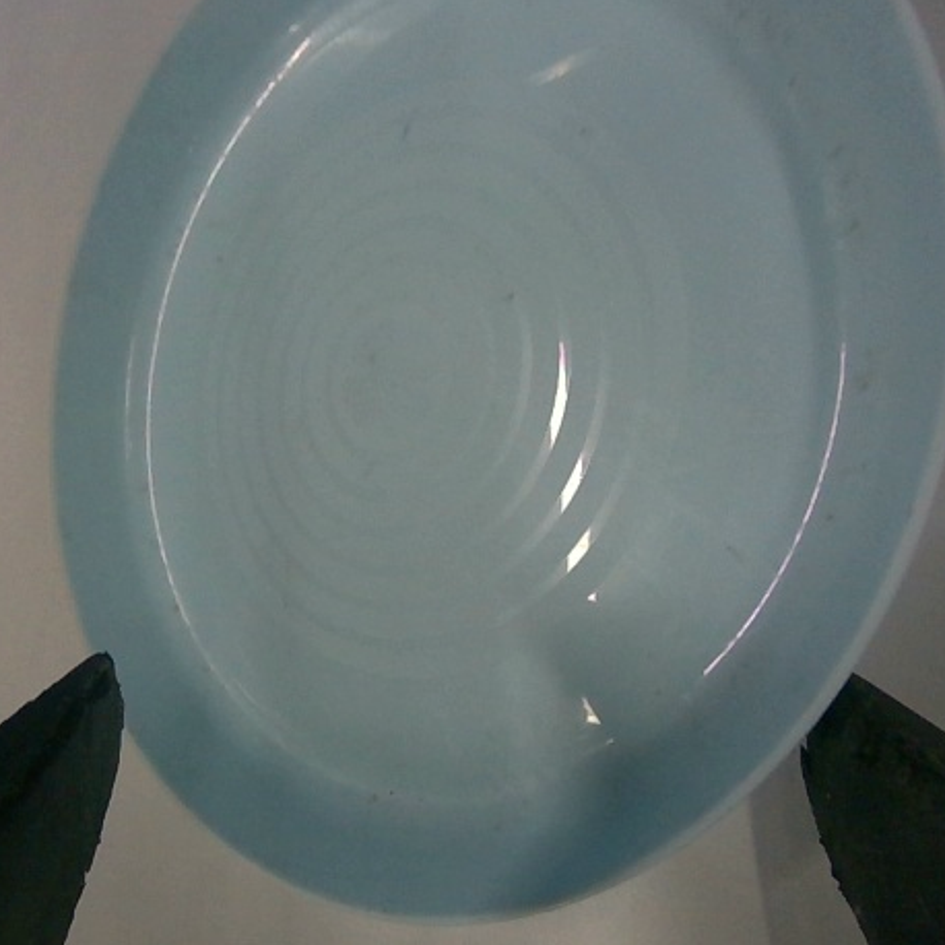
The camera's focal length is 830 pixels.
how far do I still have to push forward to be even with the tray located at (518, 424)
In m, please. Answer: Around 0.053 m to go.
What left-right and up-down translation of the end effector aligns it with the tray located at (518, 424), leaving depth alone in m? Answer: 0.013 m right and 0.011 m up, roughly.
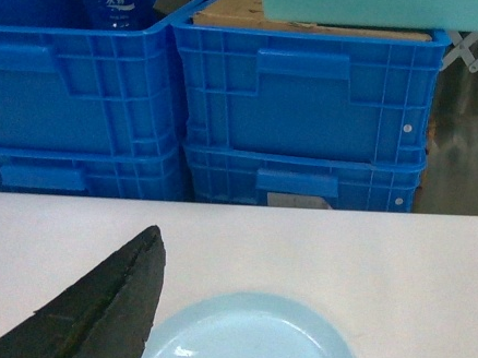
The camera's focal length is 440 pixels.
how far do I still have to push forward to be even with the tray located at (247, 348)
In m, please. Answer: Around 0.154 m to go.
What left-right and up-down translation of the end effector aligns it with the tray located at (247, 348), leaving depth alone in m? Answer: 0.060 m left and 0.261 m down, roughly.
